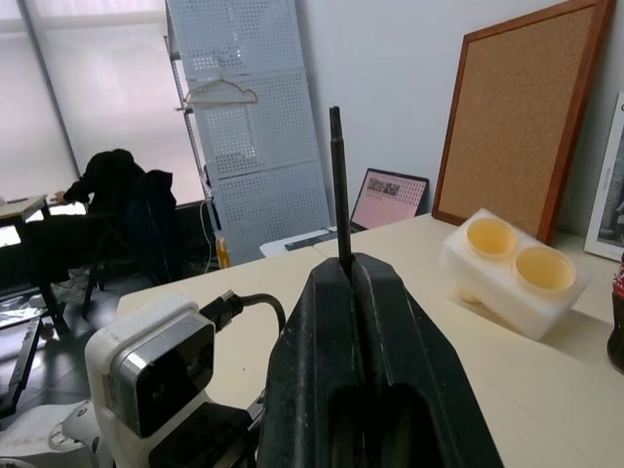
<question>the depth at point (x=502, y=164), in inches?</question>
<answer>Somewhere near 26.7 inches.</answer>
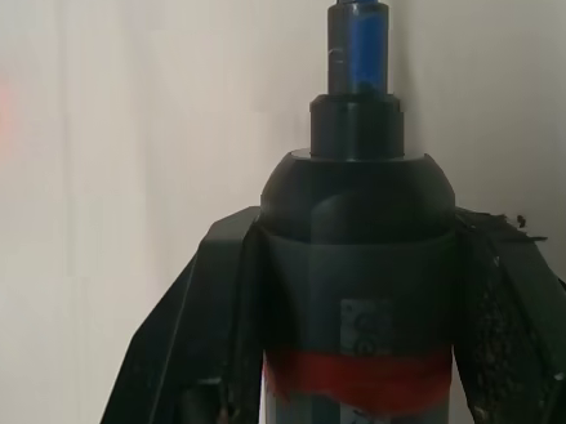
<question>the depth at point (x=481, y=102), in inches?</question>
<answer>Somewhere near 4.5 inches.</answer>
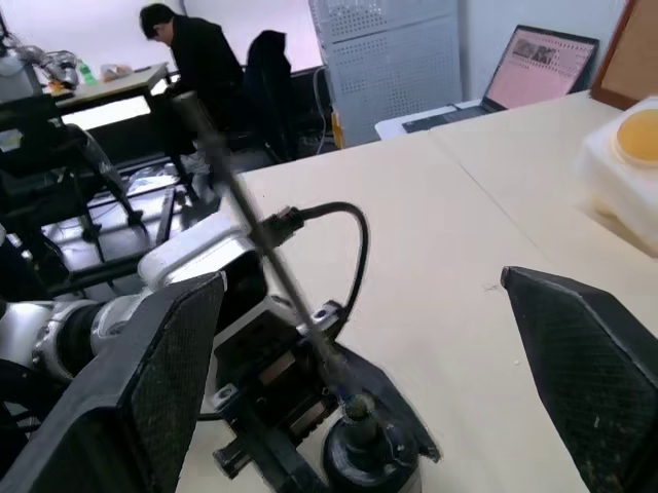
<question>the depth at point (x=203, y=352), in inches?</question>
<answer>Somewhere near 3.5 inches.</answer>
